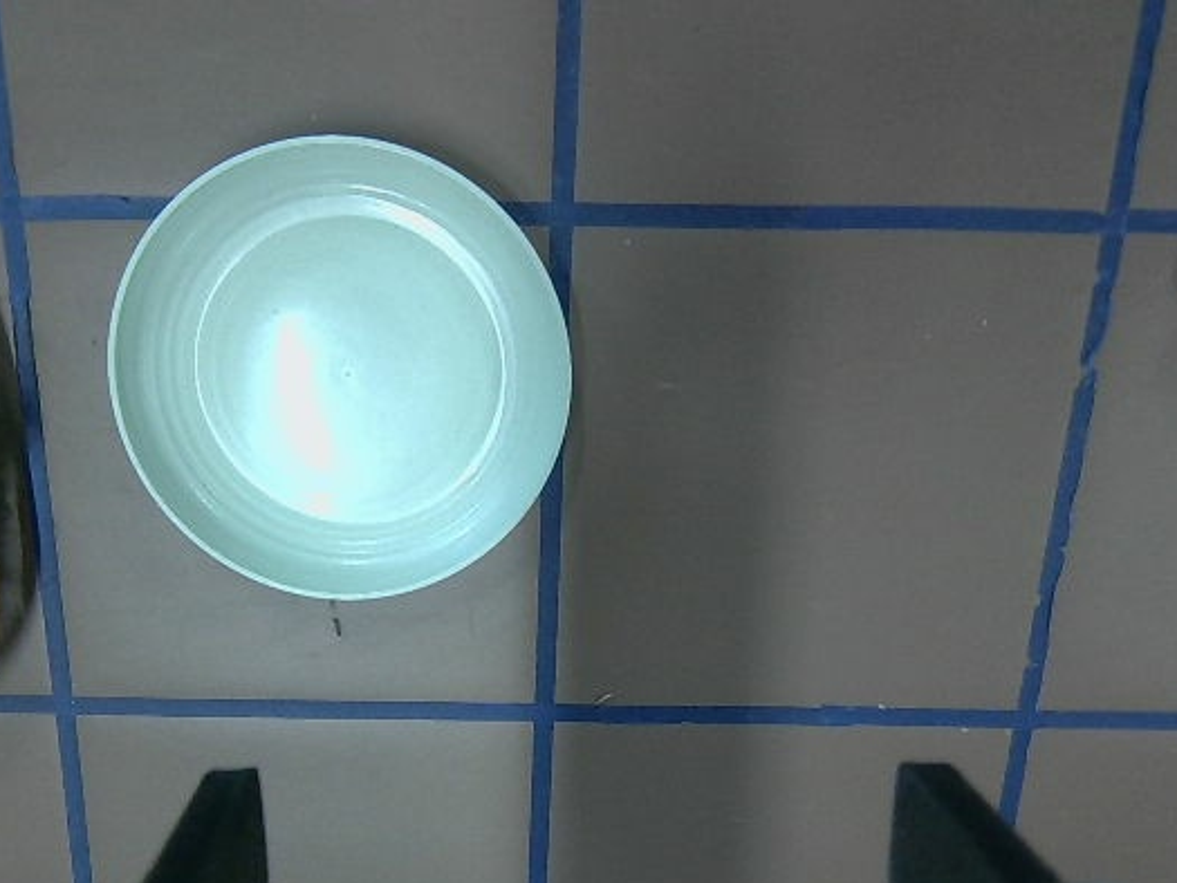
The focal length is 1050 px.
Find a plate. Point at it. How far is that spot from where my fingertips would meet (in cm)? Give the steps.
Where the fingertips would meet: pixel (577, 789), depth: about 15.9 cm
Plate: pixel (337, 359), depth: about 46.8 cm
Forward = object depth - fingertip depth = 46.8 - 15.9 = 30.9 cm
Right of the fingertips: about -8.5 cm
Down from the fingertips: about -11.7 cm
Total distance = sqrt(forward^2 + right^2 + down^2) = sqrt(30.9^2 + (-8.5)^2 + (-11.7)^2) = 34.1 cm
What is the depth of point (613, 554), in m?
0.50
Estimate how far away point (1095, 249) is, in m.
0.46
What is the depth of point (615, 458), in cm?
48.7
